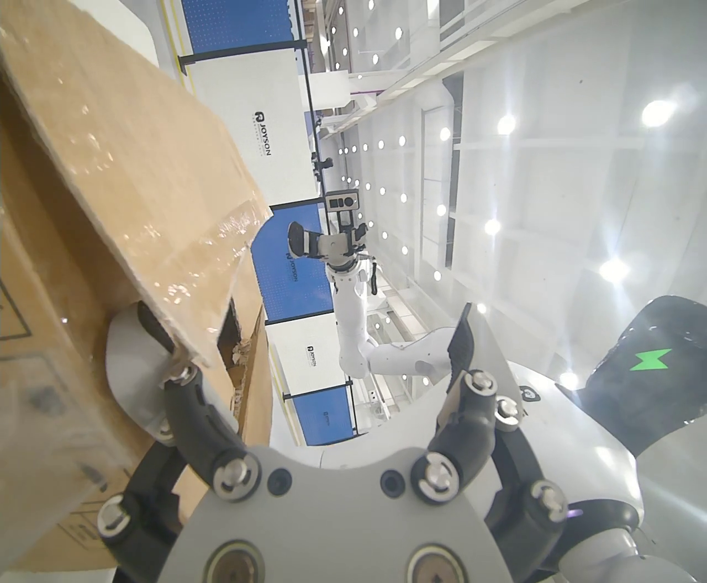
(1) Which has the larger depth value, point column 414, row 549 or point column 598, row 123?
(A) point column 414, row 549
(B) point column 598, row 123
Solution: B
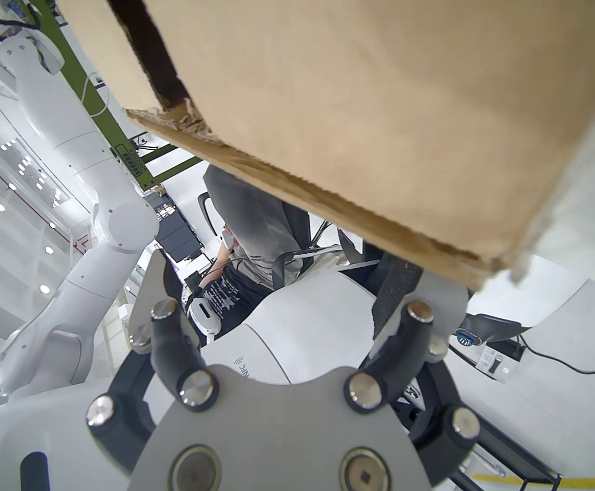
(2) Which has the larger depth value, point column 218, row 415 or point column 62, row 48?
(A) point column 218, row 415
(B) point column 62, row 48
Solution: B
